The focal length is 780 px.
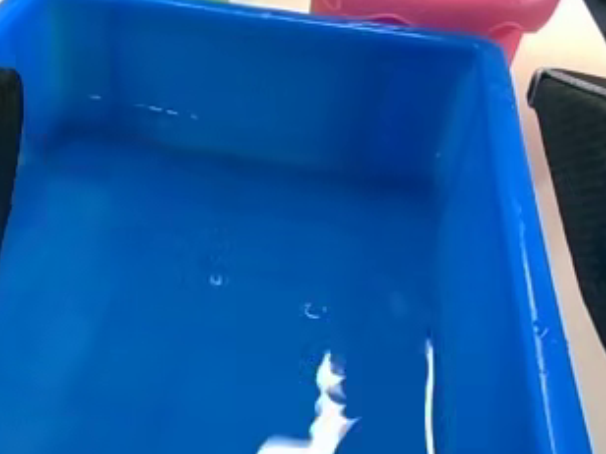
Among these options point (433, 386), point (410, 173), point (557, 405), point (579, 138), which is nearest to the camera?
point (579, 138)

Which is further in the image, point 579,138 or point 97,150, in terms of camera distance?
point 97,150

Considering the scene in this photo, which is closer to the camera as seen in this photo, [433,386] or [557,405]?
[557,405]

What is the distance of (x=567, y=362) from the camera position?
179 mm

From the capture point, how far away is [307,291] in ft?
0.911

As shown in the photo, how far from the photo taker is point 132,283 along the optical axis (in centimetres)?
27.2

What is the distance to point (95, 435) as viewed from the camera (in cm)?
22.4

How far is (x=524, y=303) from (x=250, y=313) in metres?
0.103

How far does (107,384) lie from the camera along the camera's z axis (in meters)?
0.237

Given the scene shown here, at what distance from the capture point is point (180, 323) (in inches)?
10.24

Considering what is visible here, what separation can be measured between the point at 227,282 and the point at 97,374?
59mm

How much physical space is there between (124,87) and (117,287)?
0.307 ft

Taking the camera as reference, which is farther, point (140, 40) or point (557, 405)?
point (140, 40)

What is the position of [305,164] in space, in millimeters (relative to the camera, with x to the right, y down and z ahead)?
(1, -27, 327)

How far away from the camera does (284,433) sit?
9.11 inches

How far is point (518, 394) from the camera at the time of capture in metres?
0.183

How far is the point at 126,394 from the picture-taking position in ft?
0.773

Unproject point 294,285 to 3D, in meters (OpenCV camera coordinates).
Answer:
(-0.004, 0.020, 0.279)

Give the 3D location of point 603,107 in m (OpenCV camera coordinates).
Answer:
(0.032, -0.013, 0.085)

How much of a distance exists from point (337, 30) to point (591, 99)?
8.44 inches

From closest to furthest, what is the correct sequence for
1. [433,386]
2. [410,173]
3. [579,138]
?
1. [579,138]
2. [433,386]
3. [410,173]

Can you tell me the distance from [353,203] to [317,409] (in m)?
0.102

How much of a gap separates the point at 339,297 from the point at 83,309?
0.287ft
